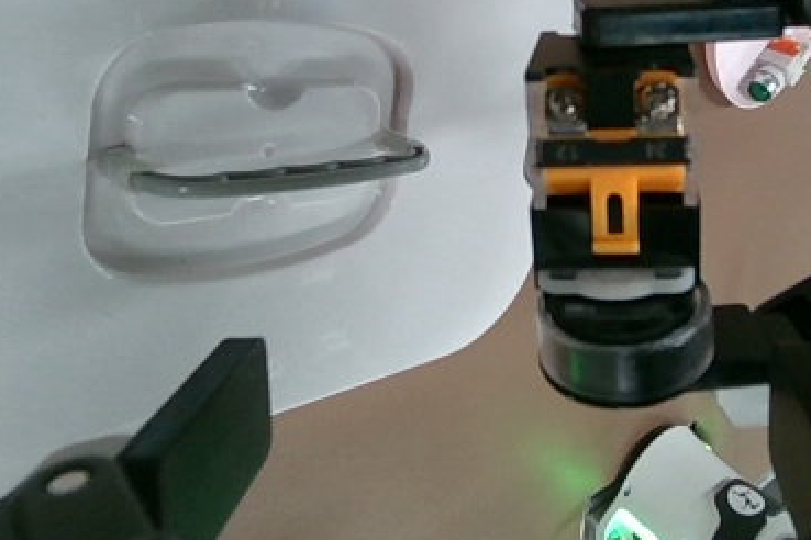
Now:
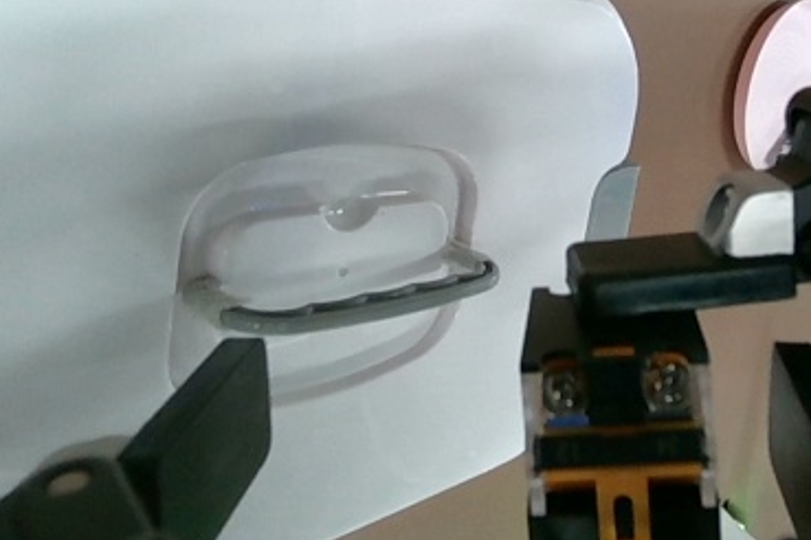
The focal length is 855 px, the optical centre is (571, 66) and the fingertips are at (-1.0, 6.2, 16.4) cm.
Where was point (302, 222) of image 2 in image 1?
[223, 97]
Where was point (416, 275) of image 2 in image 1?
[343, 155]
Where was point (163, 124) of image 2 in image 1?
out of view
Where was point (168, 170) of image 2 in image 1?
[75, 30]
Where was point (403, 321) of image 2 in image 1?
[335, 205]
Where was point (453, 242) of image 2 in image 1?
[387, 130]
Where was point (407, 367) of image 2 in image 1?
[341, 251]
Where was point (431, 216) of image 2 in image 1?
[363, 101]
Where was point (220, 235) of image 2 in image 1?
[136, 105]
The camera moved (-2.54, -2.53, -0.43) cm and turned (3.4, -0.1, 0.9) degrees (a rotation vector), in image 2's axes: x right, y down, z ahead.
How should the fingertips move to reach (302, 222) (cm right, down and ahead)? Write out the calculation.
Same point in image 1: (223, 97)
Lens distortion: small
With the camera's turn undone = (223, 97) rotated by (-3.4, 0.1, -0.9) degrees = (224, 153)
Shift in x = 224 - 302 = -78 px
Pixels from centre = 224 - 571 = -347 px
Depth = (focal length · move right - pixels from centre · move ahead) / shift = (855 · (-2.54) - (-347) · (-0.43)) / (-78) = (-2171.7 - 149.21) / (-78) = -2320.91 / (-78) = 29.8 cm
Right of the camera = (x - centre x) · depth / focal length = (302 - 571) · 29.8 / 855 = -9.4 cm
Down from the camera = (y - centre y) · depth / focal length = (222 - 66) · 29.8 / 855 = 5.4 cm
Offset = (right, down, depth) - fingertips = (-9.4, 5.4, 29.8) - (-1.0, 6.2, 16.4) = (-8.4, -0.8, 13.4) cm
Between the fingers? no
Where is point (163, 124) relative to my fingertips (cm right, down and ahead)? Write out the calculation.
Same point in image 1: out of view, so can't triangulate
Depth ≈ 25.8 cm
Right of the camera = (x - centre x) · depth / focal length = (163 - 571) · 25.8 / 855 = -12.3 cm
Down from the camera = (y - centre y) · depth / focal length = (124 - 66) · 25.8 / 855 = 1.8 cm
Offset = (right, down, depth) - fingertips = (-12.3, 1.8, 25.8) - (-1.0, 6.2, 16.4) = (-11.3, -4.4, 9.4) cm
Between the fingers? no
